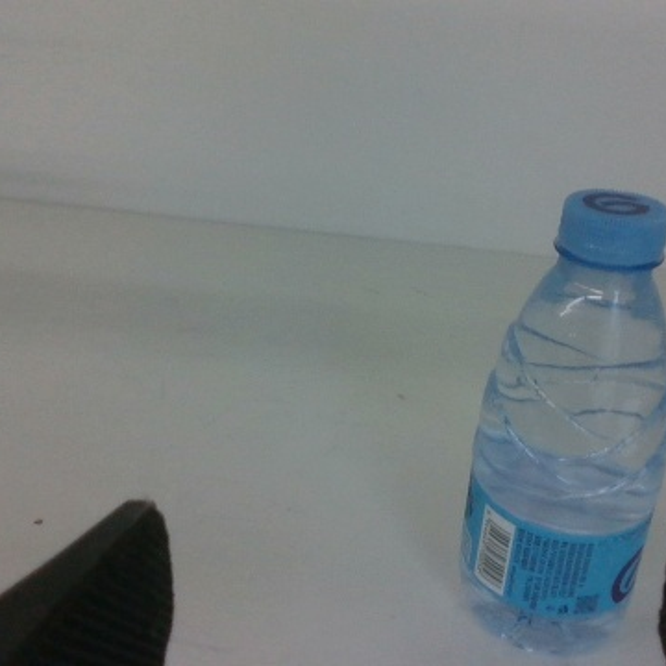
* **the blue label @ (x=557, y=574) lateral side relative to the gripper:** right
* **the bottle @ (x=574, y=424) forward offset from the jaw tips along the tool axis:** 13.2 centimeters
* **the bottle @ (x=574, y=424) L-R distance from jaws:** right 5.4 centimeters
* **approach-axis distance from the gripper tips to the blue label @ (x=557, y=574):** 13.2 centimeters
